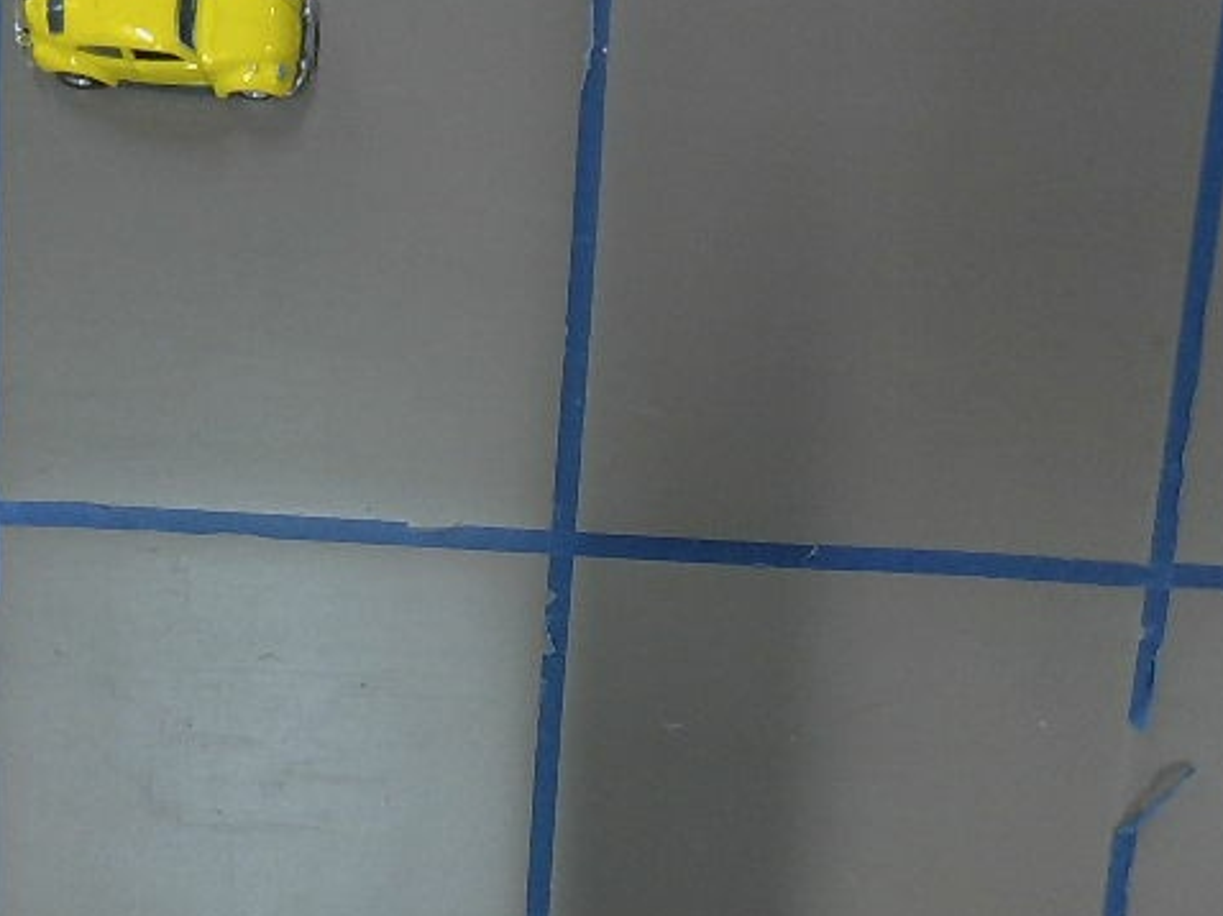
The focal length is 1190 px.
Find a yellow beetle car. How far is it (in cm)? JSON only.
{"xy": [167, 29], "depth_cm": 43.7}
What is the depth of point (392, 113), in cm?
46.9
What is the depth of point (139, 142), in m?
0.47
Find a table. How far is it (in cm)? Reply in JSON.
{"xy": [264, 789], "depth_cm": 50.5}
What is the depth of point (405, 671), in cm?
49.6
